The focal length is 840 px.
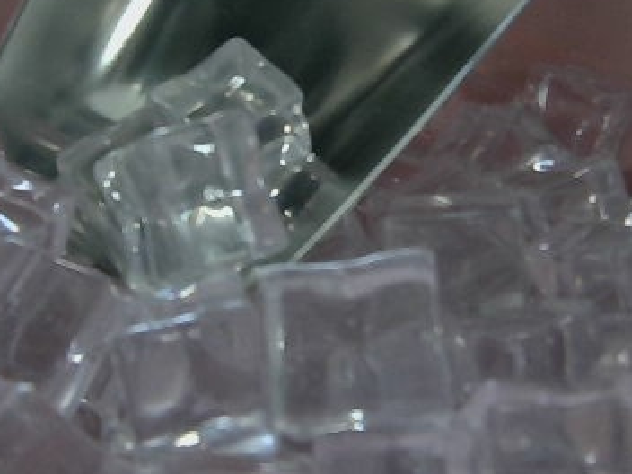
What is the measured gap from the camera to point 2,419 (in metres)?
0.099

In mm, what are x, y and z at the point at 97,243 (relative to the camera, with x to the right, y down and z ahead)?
(-40, 1, 154)

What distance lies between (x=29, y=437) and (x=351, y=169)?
3.39 inches

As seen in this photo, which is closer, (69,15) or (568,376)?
(568,376)

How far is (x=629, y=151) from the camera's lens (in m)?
0.204

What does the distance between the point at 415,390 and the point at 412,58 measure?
86 mm

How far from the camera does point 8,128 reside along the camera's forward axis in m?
0.176

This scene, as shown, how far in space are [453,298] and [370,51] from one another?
63mm

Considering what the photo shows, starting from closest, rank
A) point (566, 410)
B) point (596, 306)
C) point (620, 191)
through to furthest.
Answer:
point (566, 410) < point (596, 306) < point (620, 191)

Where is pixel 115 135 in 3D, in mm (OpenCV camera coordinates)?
(-40, -20, 164)

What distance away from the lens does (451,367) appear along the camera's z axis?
122mm

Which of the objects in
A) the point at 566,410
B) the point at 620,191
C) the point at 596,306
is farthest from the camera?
the point at 620,191

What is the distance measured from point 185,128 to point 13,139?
42mm

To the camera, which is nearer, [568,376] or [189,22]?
[568,376]

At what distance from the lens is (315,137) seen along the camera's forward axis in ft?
0.583

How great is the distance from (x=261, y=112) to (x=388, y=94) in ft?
0.091

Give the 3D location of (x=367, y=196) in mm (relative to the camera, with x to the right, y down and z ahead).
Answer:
(11, -8, 174)

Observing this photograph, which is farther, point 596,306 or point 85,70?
point 85,70

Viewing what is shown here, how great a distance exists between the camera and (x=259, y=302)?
119 millimetres

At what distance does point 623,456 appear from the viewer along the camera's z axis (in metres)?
0.105

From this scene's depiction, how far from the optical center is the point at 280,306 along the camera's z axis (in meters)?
0.117

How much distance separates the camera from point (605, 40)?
0.681 ft

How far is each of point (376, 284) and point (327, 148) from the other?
0.199 feet
